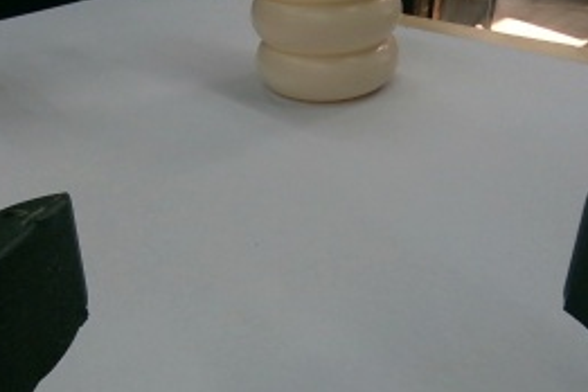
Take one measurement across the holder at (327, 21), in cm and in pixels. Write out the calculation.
Actual span ≈ 9.3 cm
Edge pixels: (253, 24), (395, 24)
Span in the image = 395 − 253 = 142 px
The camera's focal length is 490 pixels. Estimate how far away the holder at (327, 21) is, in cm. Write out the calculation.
Distance = focal length × actual span / span in the image = 490 × 9.3 / 142 = 32.1 cm
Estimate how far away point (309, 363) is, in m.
0.17
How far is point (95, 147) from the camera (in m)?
0.31
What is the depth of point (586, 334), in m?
0.17
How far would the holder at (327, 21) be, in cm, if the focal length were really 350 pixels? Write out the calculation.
Distance = focal length × actual span / span in the image = 350 × 9.3 / 142 = 22.9 cm
